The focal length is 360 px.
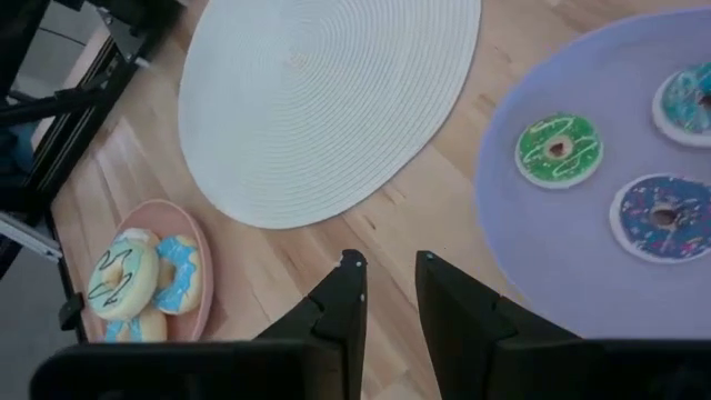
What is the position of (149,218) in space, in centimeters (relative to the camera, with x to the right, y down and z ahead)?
(-24.3, 1.8, 42.4)

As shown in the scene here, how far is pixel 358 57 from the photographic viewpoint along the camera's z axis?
33.9 centimetres

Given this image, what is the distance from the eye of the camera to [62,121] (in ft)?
1.874

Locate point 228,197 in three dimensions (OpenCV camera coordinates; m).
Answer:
(-0.138, -0.007, 0.393)

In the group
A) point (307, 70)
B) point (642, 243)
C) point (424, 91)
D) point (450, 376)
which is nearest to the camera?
point (450, 376)

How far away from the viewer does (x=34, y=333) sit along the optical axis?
55.4cm

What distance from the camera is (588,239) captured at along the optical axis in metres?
0.224

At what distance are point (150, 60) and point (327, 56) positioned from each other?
12.66 inches

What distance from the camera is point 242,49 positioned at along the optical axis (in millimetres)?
422

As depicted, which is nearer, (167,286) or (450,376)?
(450,376)

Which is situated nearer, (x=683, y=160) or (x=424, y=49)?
(x=683, y=160)

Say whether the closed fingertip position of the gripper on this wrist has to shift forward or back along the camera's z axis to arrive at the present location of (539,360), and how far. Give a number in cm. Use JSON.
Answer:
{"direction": "back", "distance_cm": 6.3}

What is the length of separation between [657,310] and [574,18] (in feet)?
0.655

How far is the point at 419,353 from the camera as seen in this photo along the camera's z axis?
27.0 centimetres

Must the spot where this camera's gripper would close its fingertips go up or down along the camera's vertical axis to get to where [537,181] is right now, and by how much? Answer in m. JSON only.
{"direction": "up", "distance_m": 0.033}

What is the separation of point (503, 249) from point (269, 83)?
0.294 meters

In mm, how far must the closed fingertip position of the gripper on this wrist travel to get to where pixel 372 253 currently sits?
194

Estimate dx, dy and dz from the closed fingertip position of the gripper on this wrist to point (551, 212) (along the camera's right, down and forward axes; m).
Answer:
(0.119, -0.012, 0.127)

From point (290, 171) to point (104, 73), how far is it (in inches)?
15.31

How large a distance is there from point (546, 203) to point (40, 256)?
0.733 m

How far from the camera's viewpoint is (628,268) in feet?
0.692

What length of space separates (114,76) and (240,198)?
32.7cm

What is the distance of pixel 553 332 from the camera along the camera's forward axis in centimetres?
6.0

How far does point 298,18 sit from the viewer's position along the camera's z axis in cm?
38.6

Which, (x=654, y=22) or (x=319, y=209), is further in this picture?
(x=319, y=209)

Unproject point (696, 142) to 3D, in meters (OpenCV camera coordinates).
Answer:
(0.191, -0.034, 0.199)

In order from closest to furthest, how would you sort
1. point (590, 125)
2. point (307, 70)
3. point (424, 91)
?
1. point (590, 125)
2. point (424, 91)
3. point (307, 70)
